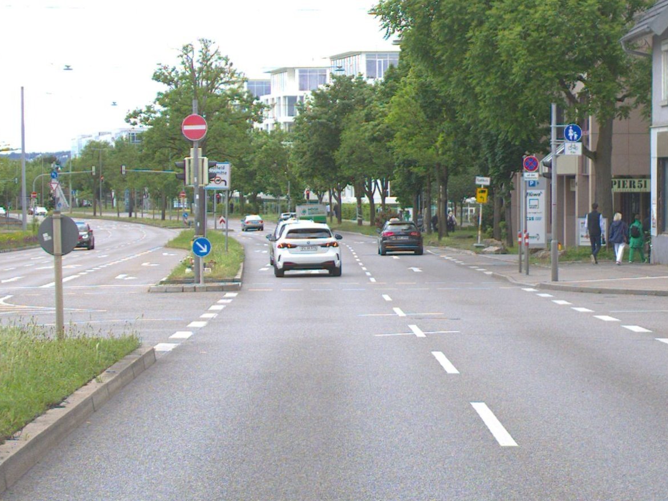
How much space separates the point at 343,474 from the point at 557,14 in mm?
47318

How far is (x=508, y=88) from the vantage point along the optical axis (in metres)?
60.1

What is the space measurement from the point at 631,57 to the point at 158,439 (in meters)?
49.3

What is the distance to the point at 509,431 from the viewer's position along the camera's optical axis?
14.2 m

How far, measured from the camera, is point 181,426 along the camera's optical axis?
46.5ft

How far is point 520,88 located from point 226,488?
1977 inches

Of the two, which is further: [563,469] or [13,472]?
[563,469]

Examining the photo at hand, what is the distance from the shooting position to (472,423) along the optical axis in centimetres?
1467

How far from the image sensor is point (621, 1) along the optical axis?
58570 millimetres

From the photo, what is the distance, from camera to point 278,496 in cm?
1077

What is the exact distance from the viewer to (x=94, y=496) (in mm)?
10837

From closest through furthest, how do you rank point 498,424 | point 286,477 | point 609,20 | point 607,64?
point 286,477, point 498,424, point 609,20, point 607,64

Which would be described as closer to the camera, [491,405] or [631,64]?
[491,405]

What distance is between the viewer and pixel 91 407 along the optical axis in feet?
45.9

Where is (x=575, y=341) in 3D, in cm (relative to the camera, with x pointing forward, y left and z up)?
(2461, -305, -114)

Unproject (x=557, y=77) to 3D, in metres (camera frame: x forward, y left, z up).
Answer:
(59.61, -6.83, 5.27)

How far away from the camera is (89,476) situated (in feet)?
37.7

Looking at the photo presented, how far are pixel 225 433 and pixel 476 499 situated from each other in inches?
136

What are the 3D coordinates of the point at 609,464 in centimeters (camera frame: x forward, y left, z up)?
(1246, -176, -136)

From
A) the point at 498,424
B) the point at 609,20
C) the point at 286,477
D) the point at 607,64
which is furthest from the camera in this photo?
the point at 607,64

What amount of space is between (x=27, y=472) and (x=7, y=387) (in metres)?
3.26

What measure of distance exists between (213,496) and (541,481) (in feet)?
6.41

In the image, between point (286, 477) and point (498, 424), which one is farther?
point (498, 424)
